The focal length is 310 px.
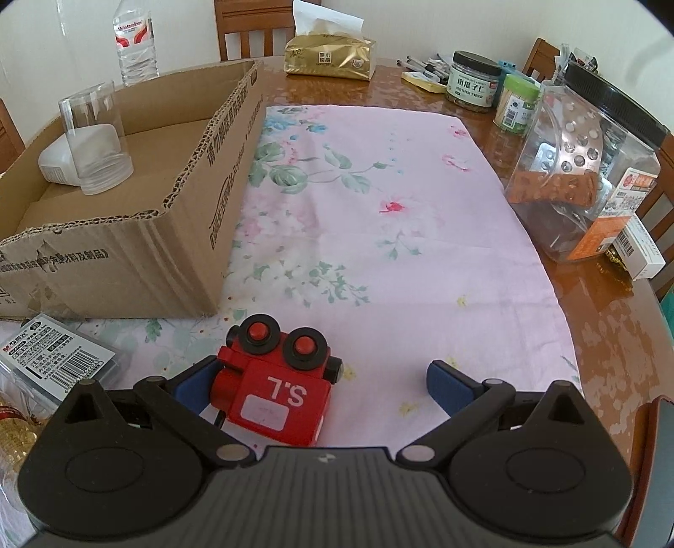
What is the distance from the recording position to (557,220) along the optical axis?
0.191 meters

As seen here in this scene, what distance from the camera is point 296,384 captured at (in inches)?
4.60

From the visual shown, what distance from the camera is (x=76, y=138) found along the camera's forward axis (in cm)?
20.1

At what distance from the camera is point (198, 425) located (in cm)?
6.5

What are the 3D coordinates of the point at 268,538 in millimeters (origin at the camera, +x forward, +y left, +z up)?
(35, 9, -37)

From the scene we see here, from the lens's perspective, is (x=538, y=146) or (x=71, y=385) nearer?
(x=71, y=385)

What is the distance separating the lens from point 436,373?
4.89 inches

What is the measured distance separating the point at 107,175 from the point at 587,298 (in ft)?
1.328

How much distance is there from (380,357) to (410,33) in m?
1.322

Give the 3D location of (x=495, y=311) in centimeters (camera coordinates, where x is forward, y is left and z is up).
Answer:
(17.3, -10.4, -1.4)

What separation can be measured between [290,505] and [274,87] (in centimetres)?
46.6

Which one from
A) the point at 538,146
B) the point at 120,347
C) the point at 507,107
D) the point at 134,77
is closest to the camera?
the point at 120,347

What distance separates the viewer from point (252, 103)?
0.221 m

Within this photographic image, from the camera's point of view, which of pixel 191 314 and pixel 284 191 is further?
pixel 284 191

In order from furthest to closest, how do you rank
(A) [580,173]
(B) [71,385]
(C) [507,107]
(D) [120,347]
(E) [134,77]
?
1. (E) [134,77]
2. (C) [507,107]
3. (A) [580,173]
4. (D) [120,347]
5. (B) [71,385]

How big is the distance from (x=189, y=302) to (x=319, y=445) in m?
0.093

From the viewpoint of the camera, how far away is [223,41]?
33.09 inches

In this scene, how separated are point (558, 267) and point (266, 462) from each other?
247 mm

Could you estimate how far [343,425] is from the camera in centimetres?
13.7

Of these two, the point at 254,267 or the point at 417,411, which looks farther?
the point at 254,267

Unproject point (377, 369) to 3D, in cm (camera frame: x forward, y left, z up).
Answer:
(15.3, -2.6, -4.0)

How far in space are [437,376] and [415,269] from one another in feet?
0.274

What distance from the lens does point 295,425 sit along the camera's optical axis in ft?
0.367
